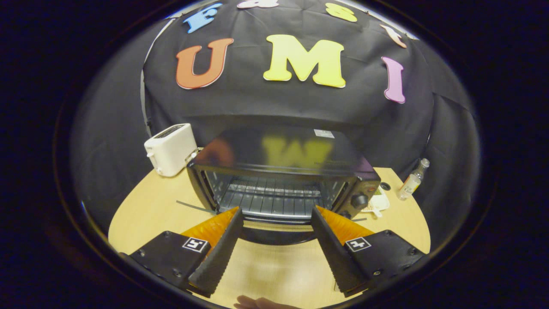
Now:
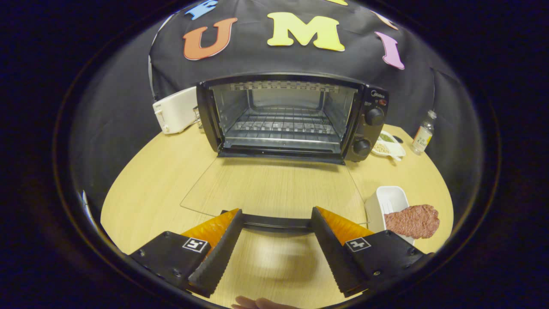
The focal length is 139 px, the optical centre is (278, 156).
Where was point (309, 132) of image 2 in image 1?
[298, 196]
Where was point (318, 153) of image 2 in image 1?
[304, 221]
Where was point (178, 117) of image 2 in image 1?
[171, 160]
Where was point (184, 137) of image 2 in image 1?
[179, 181]
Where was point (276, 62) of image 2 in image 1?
[271, 102]
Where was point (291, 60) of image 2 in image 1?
[287, 100]
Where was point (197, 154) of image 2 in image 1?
[193, 207]
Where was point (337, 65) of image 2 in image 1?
[334, 107]
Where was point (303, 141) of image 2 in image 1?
[292, 208]
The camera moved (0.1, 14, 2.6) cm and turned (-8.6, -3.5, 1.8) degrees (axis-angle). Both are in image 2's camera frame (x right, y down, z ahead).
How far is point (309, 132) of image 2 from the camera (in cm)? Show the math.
In image 1: (298, 196)
Lens distortion: too large to triangulate
Depth ≈ 34.5 cm
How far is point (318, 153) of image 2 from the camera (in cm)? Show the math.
In image 1: (304, 221)
Lens distortion: too large to triangulate
Depth ≈ 28.8 cm
